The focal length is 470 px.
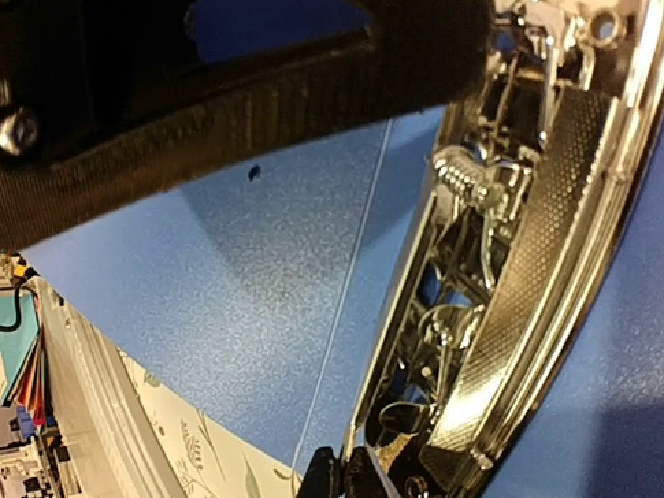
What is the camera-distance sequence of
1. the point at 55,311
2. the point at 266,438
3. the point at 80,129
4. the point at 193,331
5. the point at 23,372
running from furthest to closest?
1. the point at 23,372
2. the point at 55,311
3. the point at 193,331
4. the point at 266,438
5. the point at 80,129

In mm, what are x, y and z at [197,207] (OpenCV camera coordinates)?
(-42, -13, 141)

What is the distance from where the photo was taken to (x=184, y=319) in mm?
153

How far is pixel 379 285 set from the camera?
9.8 centimetres

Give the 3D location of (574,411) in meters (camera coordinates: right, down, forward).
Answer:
(0.041, 0.028, 0.070)

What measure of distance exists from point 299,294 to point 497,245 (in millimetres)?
54

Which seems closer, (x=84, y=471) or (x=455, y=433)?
(x=455, y=433)

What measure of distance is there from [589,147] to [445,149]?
0.085ft

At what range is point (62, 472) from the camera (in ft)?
2.265

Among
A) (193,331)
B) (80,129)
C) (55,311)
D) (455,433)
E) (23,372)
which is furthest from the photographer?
(23,372)

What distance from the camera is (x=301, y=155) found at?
109mm

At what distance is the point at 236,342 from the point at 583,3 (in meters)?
0.120

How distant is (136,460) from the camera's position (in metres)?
0.286

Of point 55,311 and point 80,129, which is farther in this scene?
point 55,311

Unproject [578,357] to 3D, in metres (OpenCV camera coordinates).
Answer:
(0.041, 0.019, 0.069)

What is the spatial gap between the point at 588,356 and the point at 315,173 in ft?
0.228

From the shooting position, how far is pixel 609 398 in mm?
66

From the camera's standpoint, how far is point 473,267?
79mm

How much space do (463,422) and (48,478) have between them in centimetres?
365.4

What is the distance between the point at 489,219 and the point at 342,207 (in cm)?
3.6

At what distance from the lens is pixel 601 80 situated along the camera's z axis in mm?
60

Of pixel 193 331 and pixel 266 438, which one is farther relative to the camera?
pixel 193 331

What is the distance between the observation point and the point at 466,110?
7.6cm
